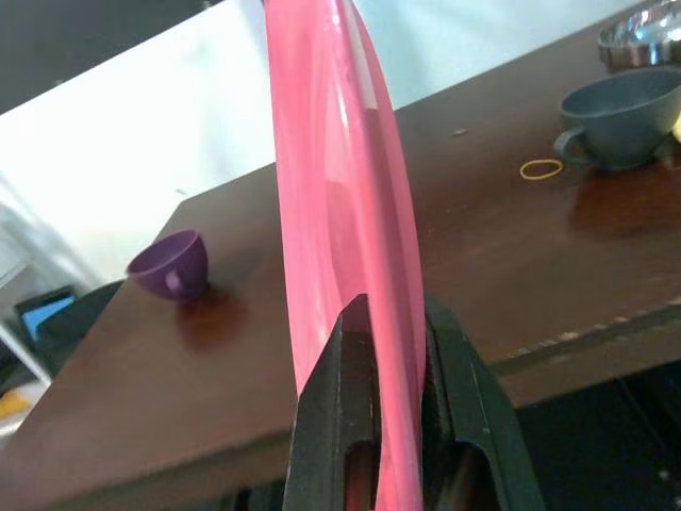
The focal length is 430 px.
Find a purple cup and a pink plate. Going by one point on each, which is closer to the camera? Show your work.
Purple cup: at (171, 268), depth ≈ 45.4 cm
Pink plate: at (360, 157), depth ≈ 6.6 cm
Comparison: 6.6 < 45.4
Closer to the camera: pink plate
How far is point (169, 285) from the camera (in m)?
0.46
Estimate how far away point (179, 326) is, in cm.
46.4
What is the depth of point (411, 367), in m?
0.07
